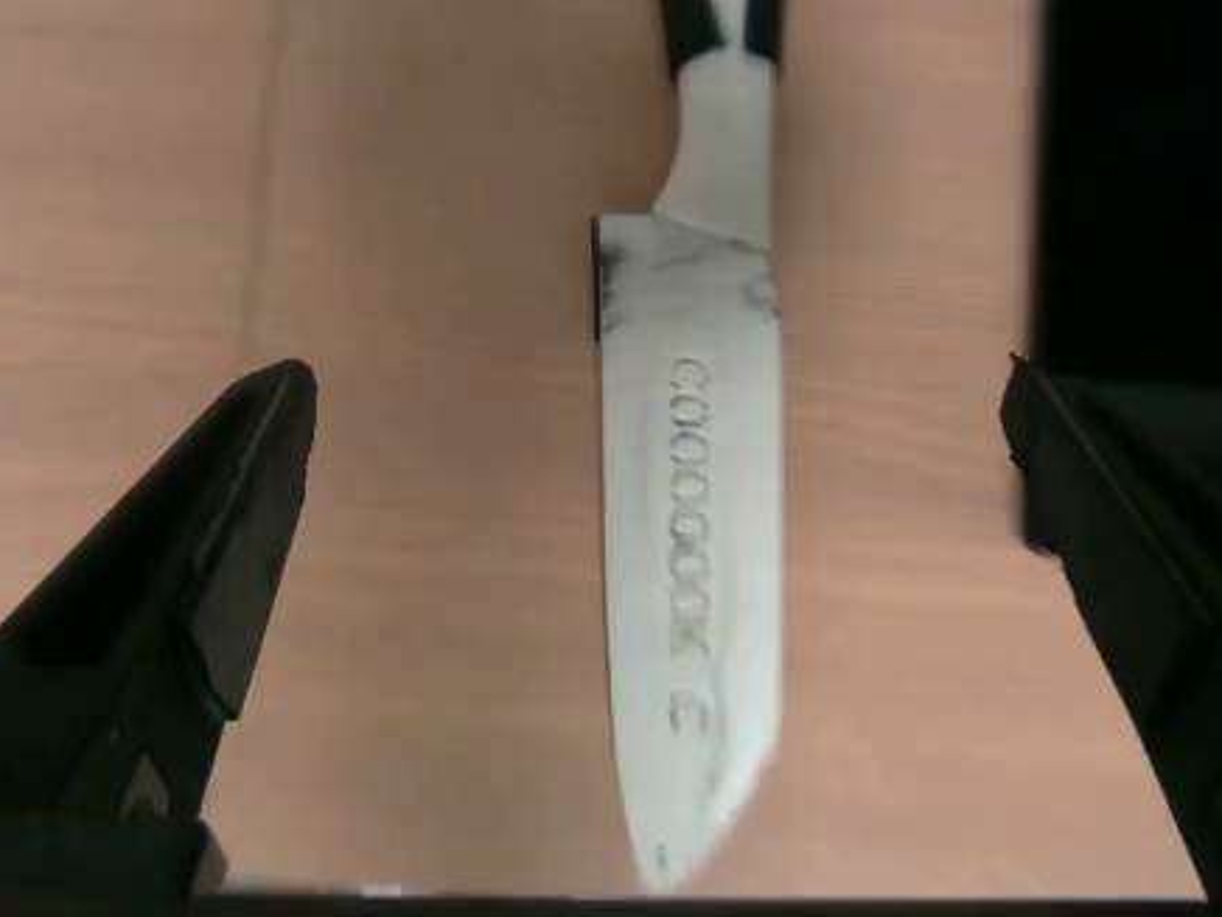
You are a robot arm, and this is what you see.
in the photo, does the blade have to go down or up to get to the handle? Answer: Up
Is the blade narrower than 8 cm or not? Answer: Yes
